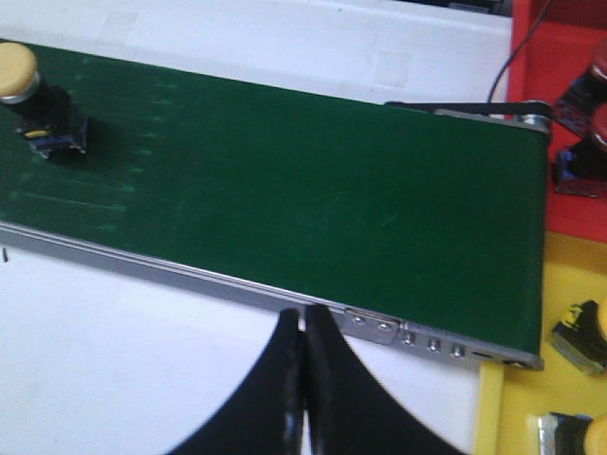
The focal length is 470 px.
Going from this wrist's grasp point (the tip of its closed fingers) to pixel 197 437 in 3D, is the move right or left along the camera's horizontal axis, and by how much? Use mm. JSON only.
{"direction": "left", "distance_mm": 17}

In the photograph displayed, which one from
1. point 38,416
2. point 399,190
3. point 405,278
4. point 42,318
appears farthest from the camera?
point 42,318

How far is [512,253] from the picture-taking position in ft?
0.937

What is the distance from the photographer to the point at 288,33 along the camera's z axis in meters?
0.462

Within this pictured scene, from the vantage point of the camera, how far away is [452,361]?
328 mm

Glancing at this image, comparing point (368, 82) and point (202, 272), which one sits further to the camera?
point (368, 82)

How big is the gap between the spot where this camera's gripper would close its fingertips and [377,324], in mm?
176

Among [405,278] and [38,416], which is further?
[38,416]

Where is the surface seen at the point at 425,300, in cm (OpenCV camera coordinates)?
(7.4, 4.9, 27.7)

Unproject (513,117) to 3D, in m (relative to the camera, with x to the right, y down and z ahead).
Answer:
(0.150, -0.070, 0.331)

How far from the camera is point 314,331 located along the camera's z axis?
3.95 inches

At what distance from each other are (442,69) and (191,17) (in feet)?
0.836

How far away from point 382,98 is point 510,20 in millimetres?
156

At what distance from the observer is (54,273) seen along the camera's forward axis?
14.60 inches

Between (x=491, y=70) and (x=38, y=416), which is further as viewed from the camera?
(x=491, y=70)

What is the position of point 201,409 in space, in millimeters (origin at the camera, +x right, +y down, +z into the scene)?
(-68, 133, 324)

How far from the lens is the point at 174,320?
35.0cm

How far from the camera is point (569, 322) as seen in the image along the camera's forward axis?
0.978 feet

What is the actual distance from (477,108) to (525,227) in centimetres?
9.8

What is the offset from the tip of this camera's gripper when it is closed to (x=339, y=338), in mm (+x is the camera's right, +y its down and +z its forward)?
(5, -7, -20)

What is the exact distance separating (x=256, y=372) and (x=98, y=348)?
0.303 meters

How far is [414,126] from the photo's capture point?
0.326m

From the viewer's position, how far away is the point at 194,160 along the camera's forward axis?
32.3 cm

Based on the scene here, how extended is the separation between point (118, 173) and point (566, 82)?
0.384 meters

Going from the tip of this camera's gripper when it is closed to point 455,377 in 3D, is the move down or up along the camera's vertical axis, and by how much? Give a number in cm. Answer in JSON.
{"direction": "down", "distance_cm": 7.9}

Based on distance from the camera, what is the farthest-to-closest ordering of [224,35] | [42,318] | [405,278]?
1. [224,35]
2. [42,318]
3. [405,278]

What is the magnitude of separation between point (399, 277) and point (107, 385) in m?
0.219
